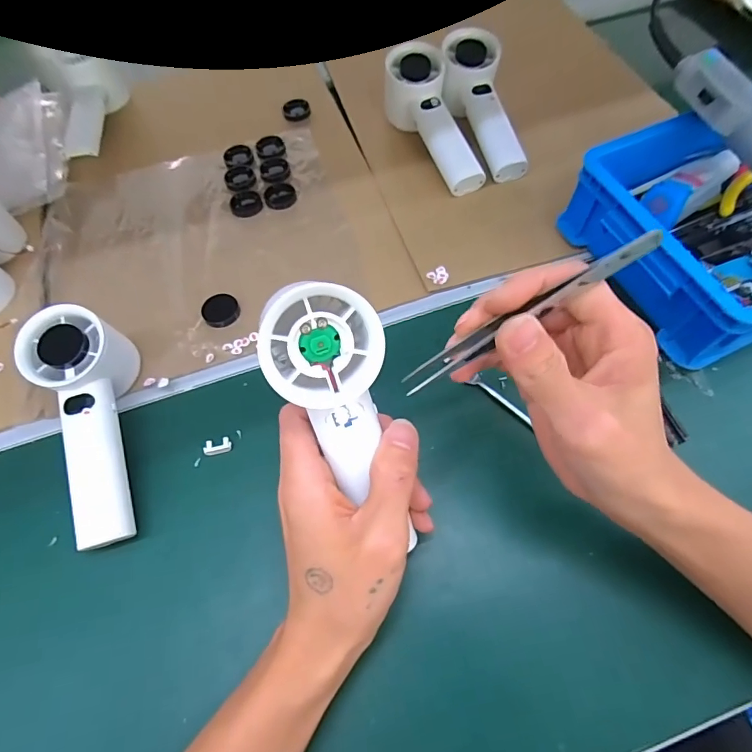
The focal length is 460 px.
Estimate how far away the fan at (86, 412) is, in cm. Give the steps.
Opposite edges: (56, 304), (133, 537)
True span across the view ~ 16.9 cm
Span in the image = sqrt((133 - 56)**2 + (537 - 304)**2) = 245 px
Distance = focal length * true span / span in the image = 460 * 16.9 / 245 = 31.7 cm
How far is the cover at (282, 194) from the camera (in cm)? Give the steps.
Opposite edges: (263, 196), (297, 196)
True span across the view ~ 3.2 cm
Span in the image = 297 - 263 = 34 px
Distance = focal length * true span / span in the image = 460 * 3.2 / 34 = 43.3 cm
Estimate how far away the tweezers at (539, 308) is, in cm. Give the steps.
Opposite edges: (408, 392), (663, 237)
True span across the view ~ 13.6 cm
Span in the image = sqrt((663 - 408)**2 + (392 - 237)**2) = 298 px
Distance = focal length * true span / span in the image = 460 * 13.6 / 298 = 21.0 cm
